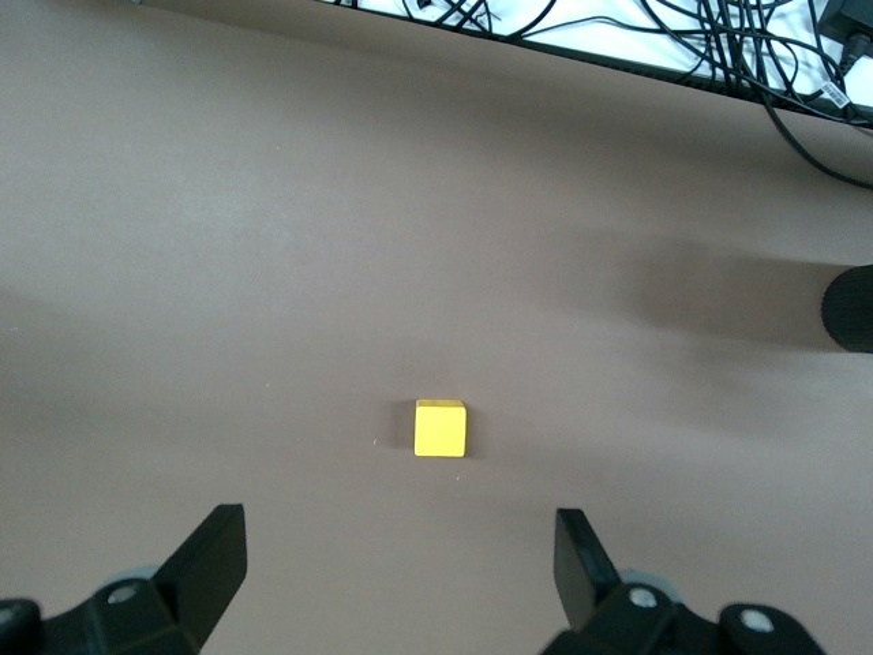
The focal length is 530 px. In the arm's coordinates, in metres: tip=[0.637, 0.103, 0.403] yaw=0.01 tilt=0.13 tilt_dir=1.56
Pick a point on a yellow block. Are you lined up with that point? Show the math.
Yellow block: at (441, 419)
Spot straight below the gripper: (426, 390)
Error right in the image ≈ 0.016 m
Error up in the image ≈ -0.024 m
Image right, in the arm's axes = (cos(yaw), sin(yaw)) = (cos(0.01), sin(0.01)) = (1.000, 0.010)
Image up, in the arm's axes = (-sin(yaw), cos(yaw)) = (-0.010, 1.000)
Move = error right × image right + error up × image up = 0.016 × (1.000, 0.010) + (-0.024) × (-0.010, 1.000) = (0.016, -0.024) m
Goal = tip + move = (0.637, 0.103) + (0.016, -0.024) = (0.653, 0.079) m
Length of the move = √(0.016² + (-0.024)²) = 0.029 m
Lined up (within 0.02 m)? 0.029 ≥ 0.02, so no
